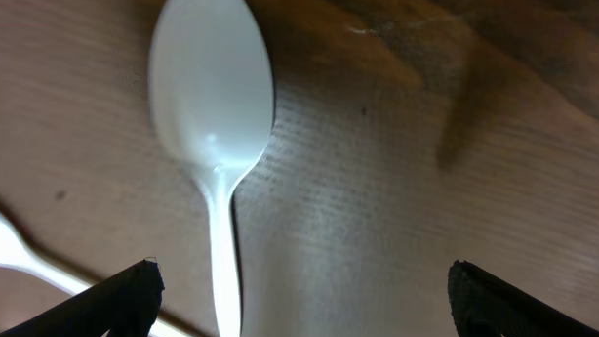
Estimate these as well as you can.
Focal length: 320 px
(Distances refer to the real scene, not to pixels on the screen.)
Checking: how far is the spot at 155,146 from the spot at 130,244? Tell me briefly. 5.2 centimetres
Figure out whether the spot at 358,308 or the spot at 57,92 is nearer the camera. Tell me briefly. The spot at 57,92, it seems.
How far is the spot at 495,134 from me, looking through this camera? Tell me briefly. The depth is 10.3 centimetres.
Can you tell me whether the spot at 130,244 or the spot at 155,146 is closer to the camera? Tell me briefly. Pretty sure it's the spot at 155,146.
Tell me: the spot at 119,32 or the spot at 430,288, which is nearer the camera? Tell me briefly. Pretty sure it's the spot at 119,32.
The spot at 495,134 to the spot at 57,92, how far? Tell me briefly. The distance is about 14.2 centimetres.
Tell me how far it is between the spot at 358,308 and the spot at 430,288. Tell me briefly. Estimated: 3.5 centimetres.
